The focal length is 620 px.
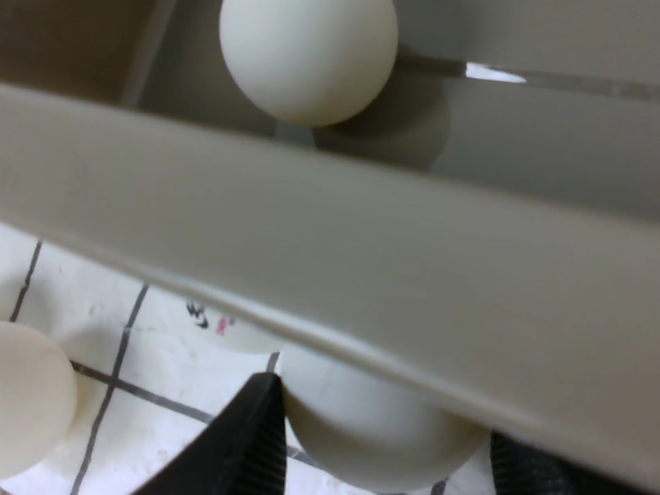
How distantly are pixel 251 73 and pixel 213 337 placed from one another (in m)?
0.07

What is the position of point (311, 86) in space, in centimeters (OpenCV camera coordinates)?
(-0.4, -3.6, 13.9)

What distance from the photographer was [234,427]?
3.71 inches

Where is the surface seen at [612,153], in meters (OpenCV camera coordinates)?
(0.060, -0.020, 0.129)

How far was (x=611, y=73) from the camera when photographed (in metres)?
0.13

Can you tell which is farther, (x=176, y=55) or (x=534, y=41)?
(x=176, y=55)

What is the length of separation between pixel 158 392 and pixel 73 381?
0.081 feet

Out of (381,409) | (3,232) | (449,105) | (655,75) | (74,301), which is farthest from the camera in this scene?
(3,232)

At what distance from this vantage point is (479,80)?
14.9 cm

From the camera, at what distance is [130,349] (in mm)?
181

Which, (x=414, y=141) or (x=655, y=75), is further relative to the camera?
(x=414, y=141)

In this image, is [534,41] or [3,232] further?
[3,232]

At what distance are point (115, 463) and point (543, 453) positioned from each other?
127 millimetres

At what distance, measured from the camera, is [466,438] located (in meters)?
0.10

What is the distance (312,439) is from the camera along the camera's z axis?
0.10 metres

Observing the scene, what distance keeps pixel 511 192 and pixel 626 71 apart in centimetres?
3.5

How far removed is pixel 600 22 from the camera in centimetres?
13.8

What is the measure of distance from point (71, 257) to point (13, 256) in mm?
29

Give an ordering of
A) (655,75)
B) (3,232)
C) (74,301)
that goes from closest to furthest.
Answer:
(655,75)
(74,301)
(3,232)

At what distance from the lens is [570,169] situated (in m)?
0.13

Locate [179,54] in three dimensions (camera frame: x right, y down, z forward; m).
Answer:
(-0.046, -0.060, 0.199)

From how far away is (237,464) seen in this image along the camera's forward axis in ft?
0.28

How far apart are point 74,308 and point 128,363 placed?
1.18 inches
